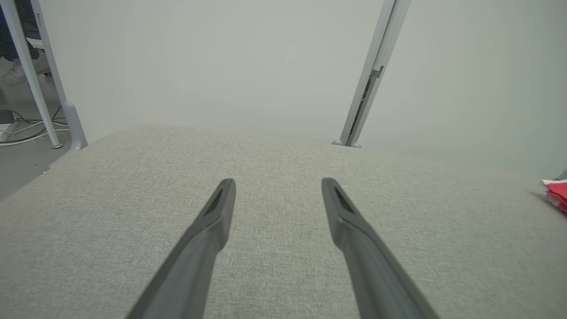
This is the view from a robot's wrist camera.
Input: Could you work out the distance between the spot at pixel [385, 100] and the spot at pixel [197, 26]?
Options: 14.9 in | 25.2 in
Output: 25.2 in
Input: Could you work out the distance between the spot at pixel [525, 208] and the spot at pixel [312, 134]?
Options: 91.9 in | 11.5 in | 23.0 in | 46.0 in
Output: 23.0 in
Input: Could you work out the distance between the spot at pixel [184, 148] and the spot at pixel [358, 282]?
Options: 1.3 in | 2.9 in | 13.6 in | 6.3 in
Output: 13.6 in
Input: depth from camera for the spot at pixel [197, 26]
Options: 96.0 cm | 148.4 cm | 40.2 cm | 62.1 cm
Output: 62.1 cm
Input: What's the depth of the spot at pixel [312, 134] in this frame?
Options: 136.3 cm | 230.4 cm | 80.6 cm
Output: 80.6 cm
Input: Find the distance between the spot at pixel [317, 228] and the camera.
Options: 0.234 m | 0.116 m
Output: 0.234 m
